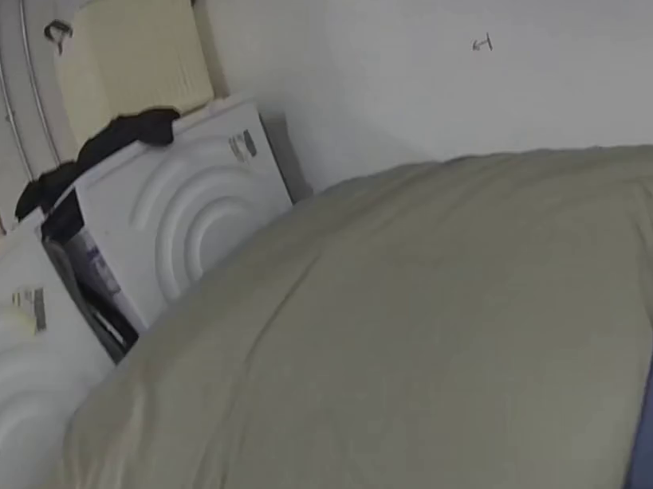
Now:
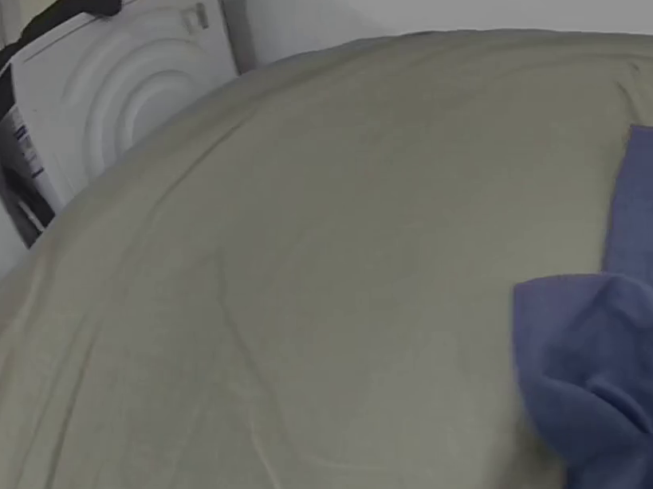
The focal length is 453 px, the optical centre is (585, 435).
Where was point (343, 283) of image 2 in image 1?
[445, 447]
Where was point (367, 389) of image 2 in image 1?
out of view
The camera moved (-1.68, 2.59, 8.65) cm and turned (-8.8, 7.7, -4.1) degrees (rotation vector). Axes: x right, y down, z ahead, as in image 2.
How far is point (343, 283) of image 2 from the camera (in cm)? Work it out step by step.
Match in image 1: (445, 447)
Lens distortion: too large to triangulate
Depth by eye ≈ 17.8 cm
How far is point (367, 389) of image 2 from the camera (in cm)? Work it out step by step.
Match in image 1: out of view, so can't triangulate
Depth by eye ≈ 14.8 cm
